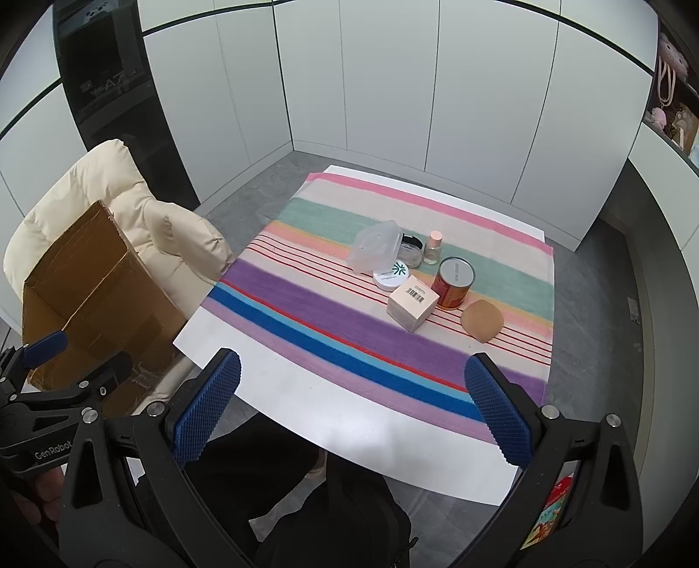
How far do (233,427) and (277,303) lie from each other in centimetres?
55.8

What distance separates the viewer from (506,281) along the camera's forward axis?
411mm

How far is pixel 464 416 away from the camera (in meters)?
0.289

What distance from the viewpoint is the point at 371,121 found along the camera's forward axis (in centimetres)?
121.0

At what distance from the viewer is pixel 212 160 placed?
115.6 cm

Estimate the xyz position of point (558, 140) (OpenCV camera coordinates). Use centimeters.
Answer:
(85.1, -54.6, 74.8)

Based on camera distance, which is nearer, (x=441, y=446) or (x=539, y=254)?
(x=441, y=446)

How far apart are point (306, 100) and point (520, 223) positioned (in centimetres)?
133.7

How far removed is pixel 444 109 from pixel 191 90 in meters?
1.136

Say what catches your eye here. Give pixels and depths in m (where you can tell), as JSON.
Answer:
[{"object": "striped cloth", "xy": [306, 302], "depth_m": 0.403}, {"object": "red can", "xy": [455, 283], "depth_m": 0.345}, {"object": "grey floor", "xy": [612, 306]}, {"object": "table", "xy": [280, 385], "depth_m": 0.327}]

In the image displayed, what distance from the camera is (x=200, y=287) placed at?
19.13 inches

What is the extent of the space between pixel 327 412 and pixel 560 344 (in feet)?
3.140

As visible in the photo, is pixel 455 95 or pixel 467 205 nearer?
pixel 467 205

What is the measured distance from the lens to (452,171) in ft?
3.878

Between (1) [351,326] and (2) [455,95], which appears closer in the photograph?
(1) [351,326]

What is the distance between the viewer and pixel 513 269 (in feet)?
1.398

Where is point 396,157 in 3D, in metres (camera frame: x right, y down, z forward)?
(0.239, -0.614, 1.301)

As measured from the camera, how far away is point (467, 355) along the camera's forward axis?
340 millimetres
